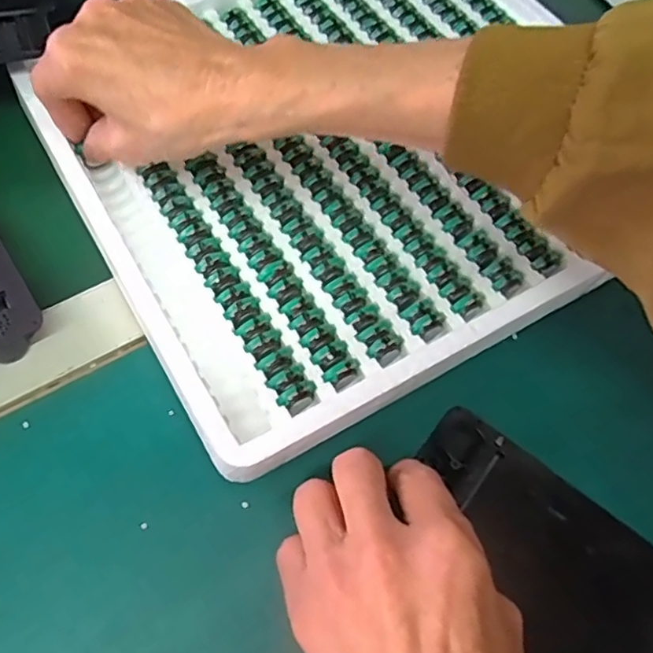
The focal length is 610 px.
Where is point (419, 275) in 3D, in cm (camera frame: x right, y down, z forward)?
(4.5, -2.6, 32.0)

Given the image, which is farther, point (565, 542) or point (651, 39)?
point (565, 542)

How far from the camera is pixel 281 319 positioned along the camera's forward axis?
29.6 cm

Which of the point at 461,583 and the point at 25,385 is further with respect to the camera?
the point at 25,385

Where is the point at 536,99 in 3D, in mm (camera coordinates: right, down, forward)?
(72, -79, 225)

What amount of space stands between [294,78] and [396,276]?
0.375 feet

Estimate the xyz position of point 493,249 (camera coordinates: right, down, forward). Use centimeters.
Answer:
(8.5, -4.0, 33.3)

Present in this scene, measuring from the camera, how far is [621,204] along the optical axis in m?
0.233

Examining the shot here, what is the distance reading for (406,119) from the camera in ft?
0.788

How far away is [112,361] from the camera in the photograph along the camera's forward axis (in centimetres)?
30.8

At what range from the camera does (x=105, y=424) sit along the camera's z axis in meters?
0.293

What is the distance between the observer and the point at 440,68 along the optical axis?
23.4 cm

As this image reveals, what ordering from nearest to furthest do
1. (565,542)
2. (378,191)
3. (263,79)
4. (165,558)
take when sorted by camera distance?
(263,79) → (165,558) → (565,542) → (378,191)

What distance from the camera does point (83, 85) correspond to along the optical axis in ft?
0.822

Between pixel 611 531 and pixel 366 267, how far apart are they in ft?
0.560

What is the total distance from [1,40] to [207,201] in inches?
5.99

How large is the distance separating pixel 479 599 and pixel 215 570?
0.121 metres

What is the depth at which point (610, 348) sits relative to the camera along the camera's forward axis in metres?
0.354

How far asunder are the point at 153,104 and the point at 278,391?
136 millimetres

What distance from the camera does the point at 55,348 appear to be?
302mm

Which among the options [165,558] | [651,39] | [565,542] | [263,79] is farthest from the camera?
[565,542]

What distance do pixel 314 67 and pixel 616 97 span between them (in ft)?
0.348
